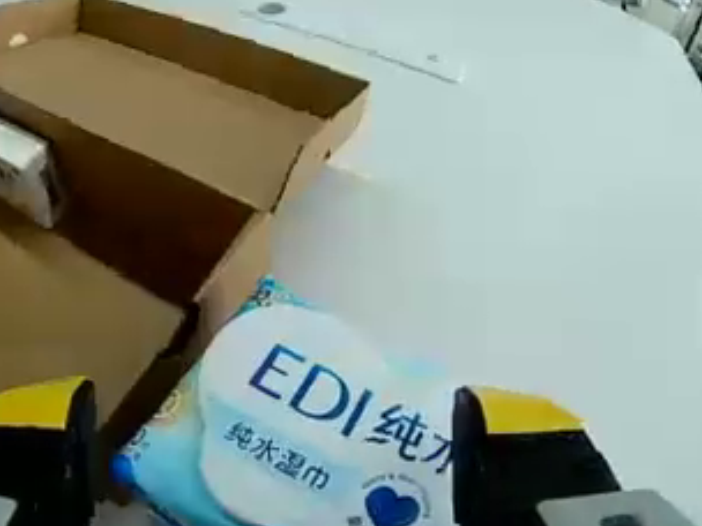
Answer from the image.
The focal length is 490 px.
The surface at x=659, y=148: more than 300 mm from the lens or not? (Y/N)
Y.
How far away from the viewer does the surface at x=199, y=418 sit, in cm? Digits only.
14.4
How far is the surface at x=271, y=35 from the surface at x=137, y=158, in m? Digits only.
0.335
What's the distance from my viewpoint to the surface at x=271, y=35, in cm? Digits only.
50.7
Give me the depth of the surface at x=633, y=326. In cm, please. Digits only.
34.5
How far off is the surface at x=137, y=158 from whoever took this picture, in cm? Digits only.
24.2
